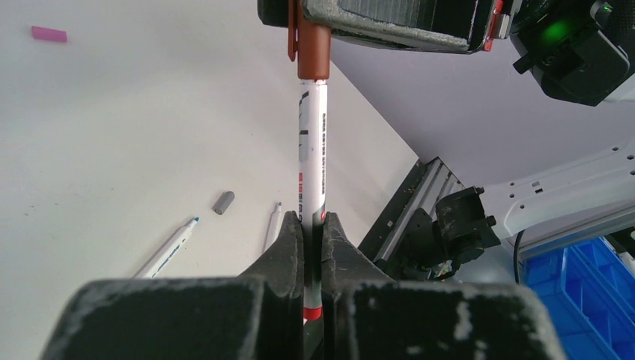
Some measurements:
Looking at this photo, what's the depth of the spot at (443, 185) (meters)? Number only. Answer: 0.72
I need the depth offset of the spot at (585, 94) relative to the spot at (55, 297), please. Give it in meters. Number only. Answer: -0.04
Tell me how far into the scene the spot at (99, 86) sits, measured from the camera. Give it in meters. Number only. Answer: 0.38
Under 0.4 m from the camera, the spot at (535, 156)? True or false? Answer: false
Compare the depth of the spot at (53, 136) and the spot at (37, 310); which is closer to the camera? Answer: spot at (37, 310)
